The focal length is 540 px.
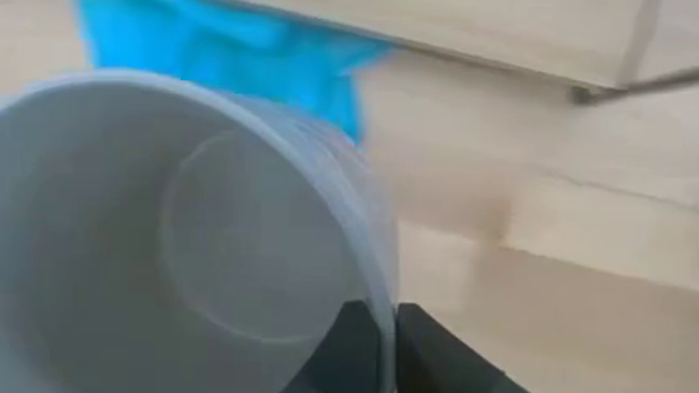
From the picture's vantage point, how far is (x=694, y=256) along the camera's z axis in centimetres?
31.5

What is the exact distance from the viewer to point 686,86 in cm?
31.0

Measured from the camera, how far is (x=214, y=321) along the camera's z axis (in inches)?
6.71

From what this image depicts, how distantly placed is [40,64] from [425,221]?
0.764 feet

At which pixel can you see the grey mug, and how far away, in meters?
(141, 251), 0.162 meters

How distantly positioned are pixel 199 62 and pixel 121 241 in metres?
0.149

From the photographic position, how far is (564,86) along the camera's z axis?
0.310 m

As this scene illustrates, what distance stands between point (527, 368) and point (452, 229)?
0.308ft

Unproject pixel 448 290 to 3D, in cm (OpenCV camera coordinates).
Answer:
(5.7, 5.4, 31.4)

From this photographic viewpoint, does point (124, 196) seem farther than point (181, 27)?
No

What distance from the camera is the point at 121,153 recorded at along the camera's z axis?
0.140 metres

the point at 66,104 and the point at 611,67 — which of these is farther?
the point at 611,67

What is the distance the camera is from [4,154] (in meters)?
0.110

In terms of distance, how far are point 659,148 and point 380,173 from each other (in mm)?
158

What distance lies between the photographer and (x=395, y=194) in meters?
0.311

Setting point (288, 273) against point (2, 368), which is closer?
point (2, 368)

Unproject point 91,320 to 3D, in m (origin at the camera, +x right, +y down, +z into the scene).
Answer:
(-0.069, 0.033, 0.142)

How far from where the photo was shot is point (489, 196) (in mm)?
312
